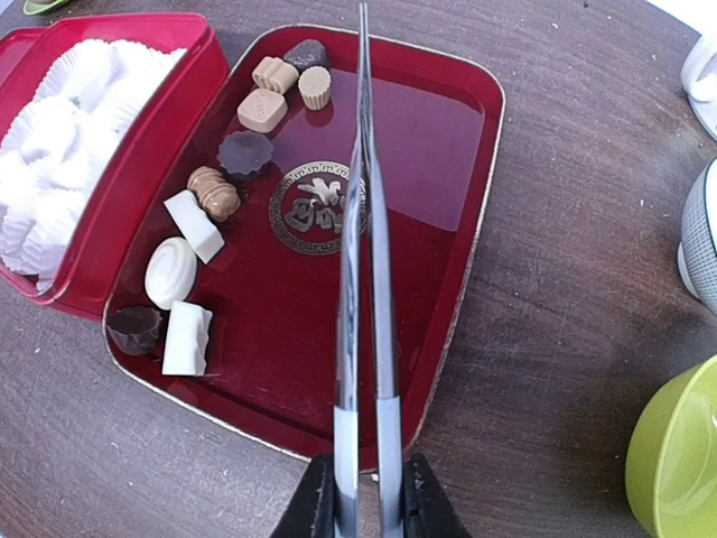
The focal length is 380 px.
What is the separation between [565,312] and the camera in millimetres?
186

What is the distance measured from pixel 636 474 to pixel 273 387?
0.187 meters

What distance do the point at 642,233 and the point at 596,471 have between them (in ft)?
0.488

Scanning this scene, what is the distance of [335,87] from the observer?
226 mm

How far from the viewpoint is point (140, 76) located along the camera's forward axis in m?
0.209

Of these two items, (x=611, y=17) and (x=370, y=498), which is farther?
(x=611, y=17)

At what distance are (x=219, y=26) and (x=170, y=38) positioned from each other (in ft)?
0.216

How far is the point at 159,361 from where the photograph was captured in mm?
176

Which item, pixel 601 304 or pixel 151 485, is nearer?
pixel 151 485

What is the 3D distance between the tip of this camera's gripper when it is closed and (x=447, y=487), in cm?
9.6

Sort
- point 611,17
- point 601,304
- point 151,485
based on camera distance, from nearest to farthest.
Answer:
point 151,485
point 601,304
point 611,17

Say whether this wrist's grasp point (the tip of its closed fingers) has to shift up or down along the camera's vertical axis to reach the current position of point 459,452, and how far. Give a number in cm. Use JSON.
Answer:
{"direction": "down", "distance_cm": 3.6}

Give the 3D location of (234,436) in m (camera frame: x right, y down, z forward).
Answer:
(-0.064, 0.084, 0.169)

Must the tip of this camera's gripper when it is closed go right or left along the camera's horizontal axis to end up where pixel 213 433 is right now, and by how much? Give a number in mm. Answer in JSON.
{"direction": "left", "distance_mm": 78}

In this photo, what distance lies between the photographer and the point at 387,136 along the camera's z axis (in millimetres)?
215

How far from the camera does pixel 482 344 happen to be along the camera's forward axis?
182 mm

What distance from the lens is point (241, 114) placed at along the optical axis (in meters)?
0.208

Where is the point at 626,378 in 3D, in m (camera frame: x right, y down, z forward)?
(0.150, 0.064, 0.175)

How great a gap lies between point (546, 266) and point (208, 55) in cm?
22.3

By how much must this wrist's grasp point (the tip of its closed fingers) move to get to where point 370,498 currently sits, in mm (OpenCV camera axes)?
(1, 57, 68)

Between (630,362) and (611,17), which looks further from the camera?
(611,17)

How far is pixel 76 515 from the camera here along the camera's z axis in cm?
14.9

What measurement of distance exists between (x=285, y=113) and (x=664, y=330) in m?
0.272

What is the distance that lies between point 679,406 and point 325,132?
0.775 feet

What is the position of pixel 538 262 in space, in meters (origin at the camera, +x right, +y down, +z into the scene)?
(0.096, -0.002, 0.195)

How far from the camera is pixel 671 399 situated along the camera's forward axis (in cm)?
13.2

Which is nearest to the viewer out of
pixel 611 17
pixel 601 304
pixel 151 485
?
pixel 151 485
